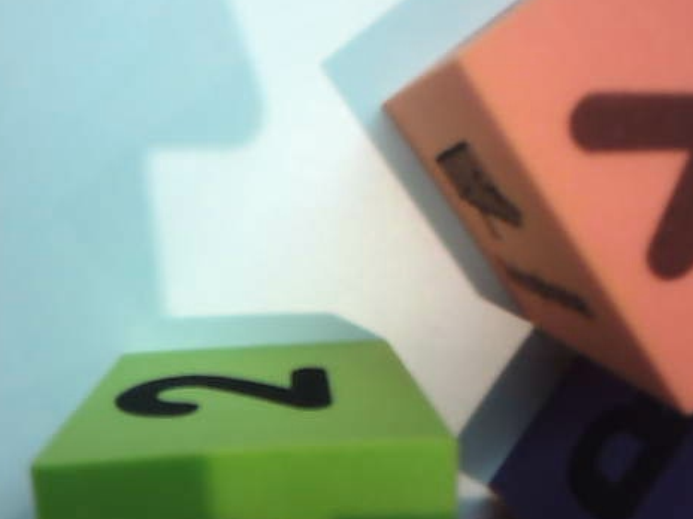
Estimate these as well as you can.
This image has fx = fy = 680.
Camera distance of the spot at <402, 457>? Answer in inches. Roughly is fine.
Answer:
roughly 3 inches
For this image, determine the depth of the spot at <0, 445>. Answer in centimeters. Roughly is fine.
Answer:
roughly 12 centimeters
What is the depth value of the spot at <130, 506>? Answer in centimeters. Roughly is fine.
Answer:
roughly 8 centimeters
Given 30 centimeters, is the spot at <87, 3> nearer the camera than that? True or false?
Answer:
true
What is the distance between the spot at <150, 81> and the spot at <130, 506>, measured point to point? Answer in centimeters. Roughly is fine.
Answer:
roughly 7 centimeters
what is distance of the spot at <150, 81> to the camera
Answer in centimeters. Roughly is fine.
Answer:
roughly 12 centimeters
